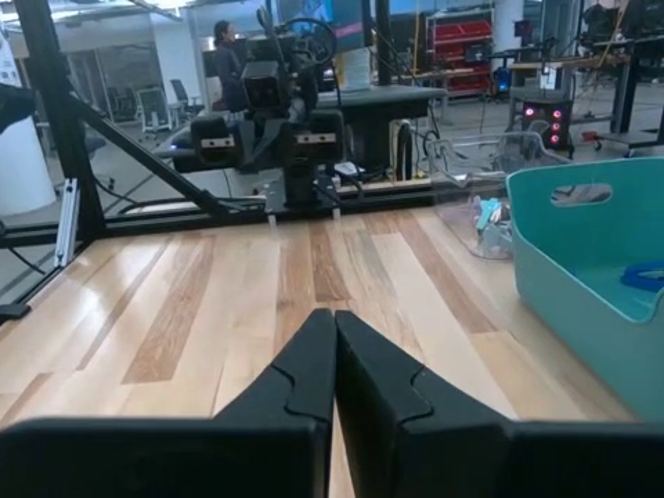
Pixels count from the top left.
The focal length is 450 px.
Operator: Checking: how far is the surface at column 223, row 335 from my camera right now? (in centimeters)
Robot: 43.9cm
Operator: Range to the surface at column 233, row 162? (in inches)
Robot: 21.7in
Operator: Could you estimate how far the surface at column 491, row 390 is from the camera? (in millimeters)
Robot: 347mm
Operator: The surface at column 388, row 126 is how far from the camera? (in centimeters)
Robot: 124.7cm
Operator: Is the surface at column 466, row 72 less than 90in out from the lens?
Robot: nope
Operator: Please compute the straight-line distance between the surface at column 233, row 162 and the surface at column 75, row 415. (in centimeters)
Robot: 33.1cm
